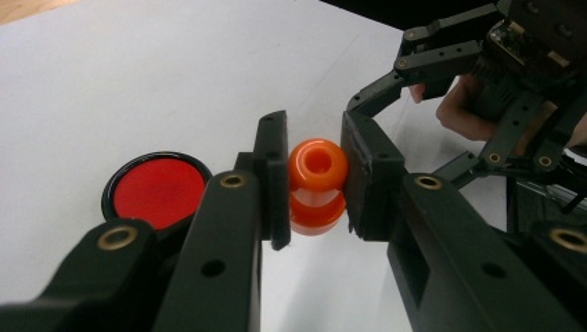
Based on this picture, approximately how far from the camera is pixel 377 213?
0.297 ft

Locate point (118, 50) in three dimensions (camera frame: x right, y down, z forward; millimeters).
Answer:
(-175, -116, 298)

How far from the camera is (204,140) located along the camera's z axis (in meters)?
0.243

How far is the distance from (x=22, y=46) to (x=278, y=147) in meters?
0.329

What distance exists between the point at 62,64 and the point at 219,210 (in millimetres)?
300

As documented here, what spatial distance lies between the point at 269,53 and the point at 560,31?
25.7 centimetres

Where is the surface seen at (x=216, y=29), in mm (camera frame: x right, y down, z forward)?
(-91, -162, 355)

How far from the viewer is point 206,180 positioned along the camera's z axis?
20.3 cm

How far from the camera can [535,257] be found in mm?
62

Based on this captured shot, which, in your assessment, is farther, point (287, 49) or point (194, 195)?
point (287, 49)

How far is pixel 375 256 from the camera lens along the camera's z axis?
0.203m

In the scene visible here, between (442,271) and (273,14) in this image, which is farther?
(273,14)

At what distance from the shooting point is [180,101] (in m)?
0.267

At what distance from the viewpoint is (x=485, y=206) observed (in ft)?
0.815

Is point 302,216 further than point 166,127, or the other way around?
point 166,127

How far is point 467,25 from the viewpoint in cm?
18.1

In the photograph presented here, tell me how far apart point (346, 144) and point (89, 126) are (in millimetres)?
218

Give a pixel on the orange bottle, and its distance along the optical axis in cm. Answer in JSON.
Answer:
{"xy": [317, 187], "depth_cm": 10.3}
